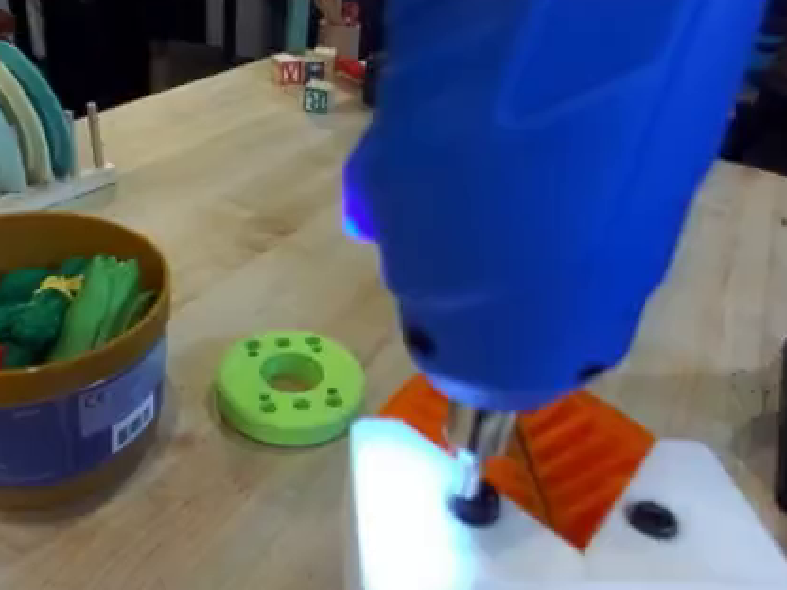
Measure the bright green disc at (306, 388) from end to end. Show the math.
Actual size ≈ 8.5 cm
Opposite edges: (216, 388), (362, 388)
Apparent size = 362 - 216 = 146 px
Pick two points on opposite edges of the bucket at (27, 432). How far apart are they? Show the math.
Actual size ≈ 15.5 cm
Opposite edges: (11, 216), (11, 505)
Apparent size = 505 - 216 = 289 px
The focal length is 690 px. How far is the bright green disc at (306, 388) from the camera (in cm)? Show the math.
Depth = focal length · actual size / apparent size = 690 · 8.5 / 146 = 40.2 cm
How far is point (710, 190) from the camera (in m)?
0.78
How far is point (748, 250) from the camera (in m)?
0.66
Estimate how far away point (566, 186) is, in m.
0.10
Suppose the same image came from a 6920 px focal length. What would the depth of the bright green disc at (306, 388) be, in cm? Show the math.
Depth = focal length · actual size / apparent size = 6920 · 8.5 / 146 = 402.9 cm
